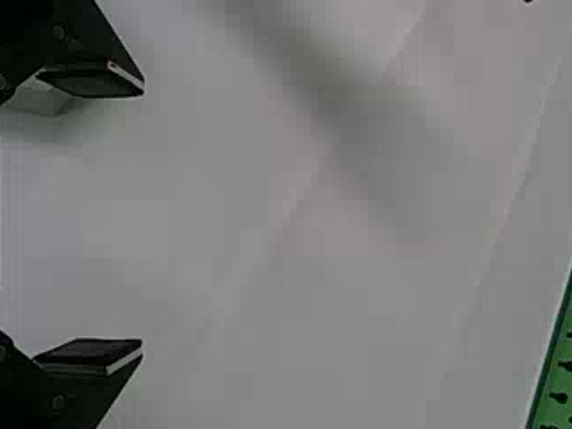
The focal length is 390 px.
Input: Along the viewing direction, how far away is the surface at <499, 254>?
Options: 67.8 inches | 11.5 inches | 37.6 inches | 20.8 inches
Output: 20.8 inches
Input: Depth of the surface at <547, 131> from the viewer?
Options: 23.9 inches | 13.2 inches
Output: 23.9 inches
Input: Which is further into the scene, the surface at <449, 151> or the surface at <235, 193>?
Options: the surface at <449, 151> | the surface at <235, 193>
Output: the surface at <449, 151>
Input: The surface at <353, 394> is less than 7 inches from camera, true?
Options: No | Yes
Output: No
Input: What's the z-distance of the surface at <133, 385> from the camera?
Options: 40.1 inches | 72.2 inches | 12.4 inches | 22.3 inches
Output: 12.4 inches
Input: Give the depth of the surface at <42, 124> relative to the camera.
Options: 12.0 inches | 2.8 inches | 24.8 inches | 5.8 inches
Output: 12.0 inches
